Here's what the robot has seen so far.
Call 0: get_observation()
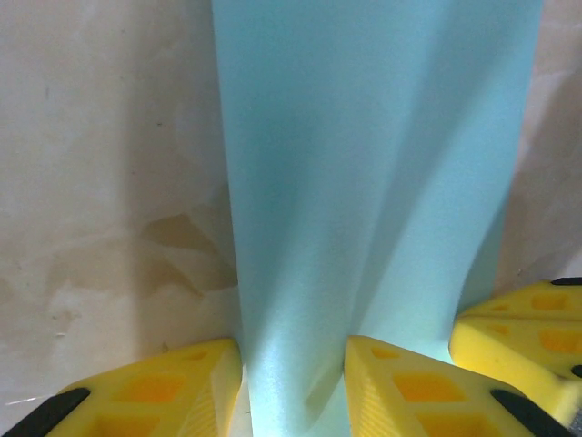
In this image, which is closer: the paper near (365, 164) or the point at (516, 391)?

The point at (516, 391)

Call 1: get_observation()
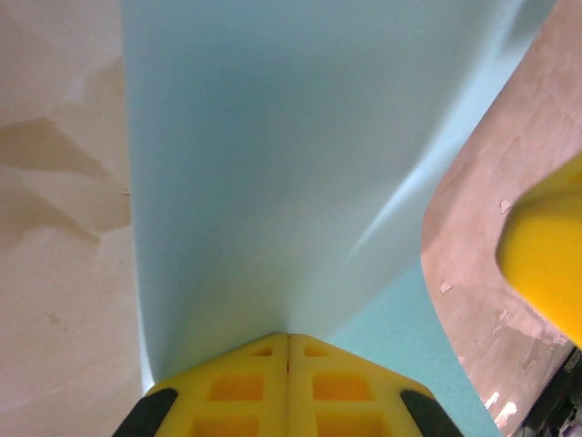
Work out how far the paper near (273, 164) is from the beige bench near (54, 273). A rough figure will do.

5 centimetres

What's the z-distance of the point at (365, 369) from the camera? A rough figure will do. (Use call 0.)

7 centimetres

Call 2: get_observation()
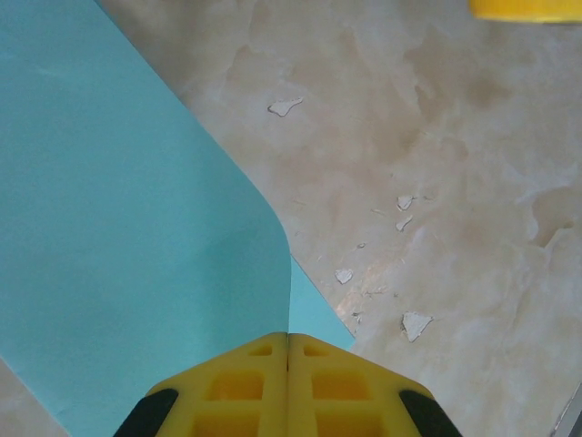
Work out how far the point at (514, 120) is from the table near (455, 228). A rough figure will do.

8 centimetres

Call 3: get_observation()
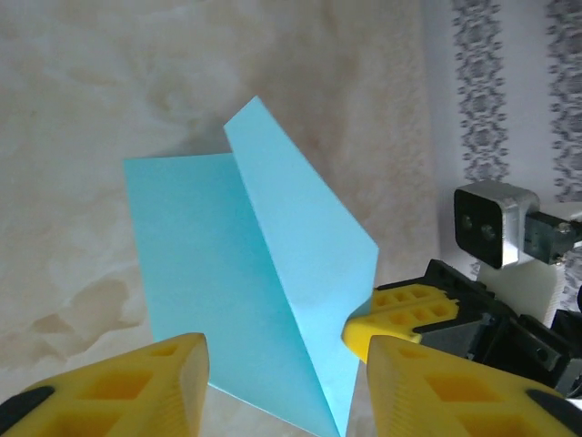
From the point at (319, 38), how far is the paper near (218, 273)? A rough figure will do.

24 centimetres

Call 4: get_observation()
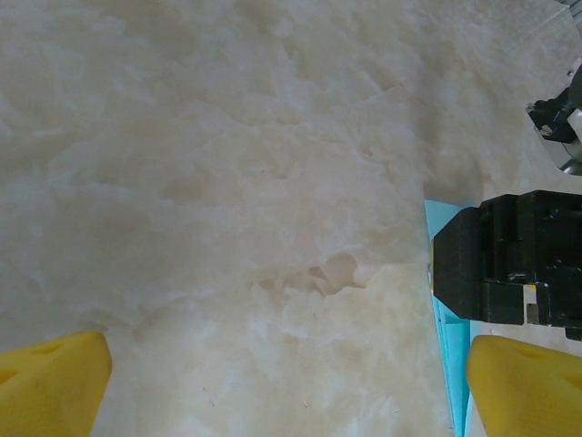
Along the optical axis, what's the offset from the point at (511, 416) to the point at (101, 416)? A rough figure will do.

9 centimetres

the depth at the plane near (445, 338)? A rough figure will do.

27 centimetres

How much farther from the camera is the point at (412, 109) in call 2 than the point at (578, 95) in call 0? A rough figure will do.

7 centimetres

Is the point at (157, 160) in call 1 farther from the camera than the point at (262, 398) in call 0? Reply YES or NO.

NO

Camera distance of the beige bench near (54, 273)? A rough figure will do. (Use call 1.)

6 centimetres

